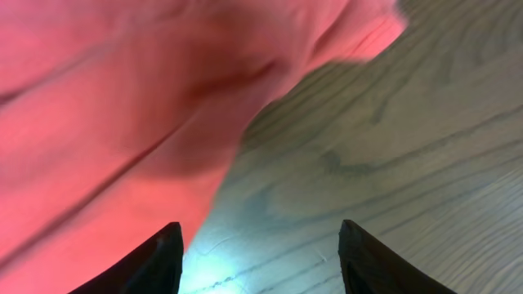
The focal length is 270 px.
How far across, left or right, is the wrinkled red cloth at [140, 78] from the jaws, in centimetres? 8.9 centimetres left
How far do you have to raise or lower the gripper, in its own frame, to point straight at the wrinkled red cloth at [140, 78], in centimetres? 3.5 centimetres up
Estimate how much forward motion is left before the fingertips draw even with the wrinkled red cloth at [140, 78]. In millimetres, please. 127 millimetres
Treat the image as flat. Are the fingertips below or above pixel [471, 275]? above
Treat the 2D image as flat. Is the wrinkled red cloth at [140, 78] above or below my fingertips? above
